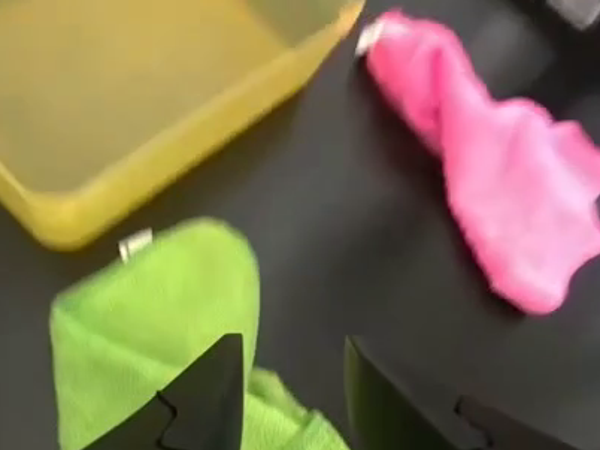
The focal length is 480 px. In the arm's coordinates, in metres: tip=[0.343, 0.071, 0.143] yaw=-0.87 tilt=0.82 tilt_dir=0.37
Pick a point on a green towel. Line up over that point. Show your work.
Green towel: at (147, 314)
Going straight down, the gripper lands at: (171, 430)
Error right in the image: about -0.018 m
Error up in the image: about 0.057 m
Image right, in the arm's axes = (cos(yaw), sin(yaw)) = (cos(-0.87), sin(-0.87)) = (0.645, -0.764)
Image up, in the arm's axes = (-sin(yaw), cos(yaw)) = (0.764, 0.645)
Move = error right * image right + error up * image up = -0.018 * (0.645, -0.764) + 0.057 * (0.764, 0.645) = (0.032, 0.051) m
Target = tip + move = (0.343, 0.071) + (0.032, 0.051) = (0.375, 0.122) m
Distance to move = sqrt(0.032^2 + 0.051^2) = 0.060 m
Lined up to begin with (within 0.02 m)? 0.060 >= 0.02, so no
